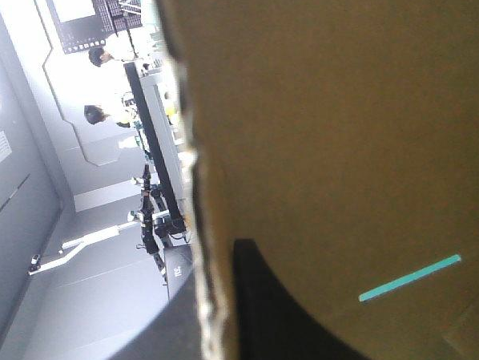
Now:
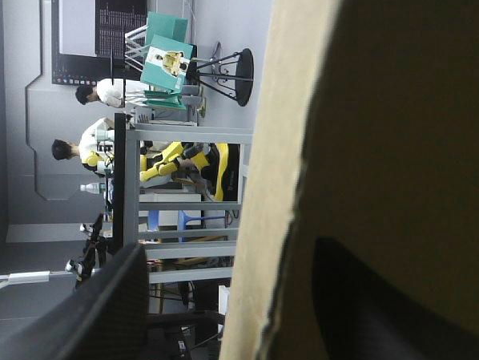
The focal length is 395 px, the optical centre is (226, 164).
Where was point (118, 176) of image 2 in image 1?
[148, 125]
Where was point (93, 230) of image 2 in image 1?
[144, 181]
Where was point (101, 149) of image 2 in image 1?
[127, 104]
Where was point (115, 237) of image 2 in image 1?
[163, 181]
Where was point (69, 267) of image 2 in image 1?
[131, 217]
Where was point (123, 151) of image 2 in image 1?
[144, 99]
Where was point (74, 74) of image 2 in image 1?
[81, 38]
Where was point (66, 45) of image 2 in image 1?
[63, 11]
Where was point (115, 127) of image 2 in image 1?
[129, 78]
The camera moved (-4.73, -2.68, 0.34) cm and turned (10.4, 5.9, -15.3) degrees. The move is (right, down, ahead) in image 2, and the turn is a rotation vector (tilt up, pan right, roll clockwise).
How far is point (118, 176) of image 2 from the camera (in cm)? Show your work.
In image 1: (148, 125)
Lens distortion: small
With the camera's turn undone = (148, 125) rotated by (-10.4, -5.9, 15.3) degrees = (110, 171)
Parallax in x = 110 − 118 = -8 px, too small to triangulate
Estimated depth ≈ 181.2 cm
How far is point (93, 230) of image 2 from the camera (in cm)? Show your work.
In image 1: (144, 181)
Lens distortion: small
With the camera's turn undone = (144, 181) rotated by (-10.4, -5.9, 15.3) degrees = (87, 226)
Parallax in x = 87 − 93 = -6 px, too small to triangulate
Estimated depth ≈ 251.3 cm
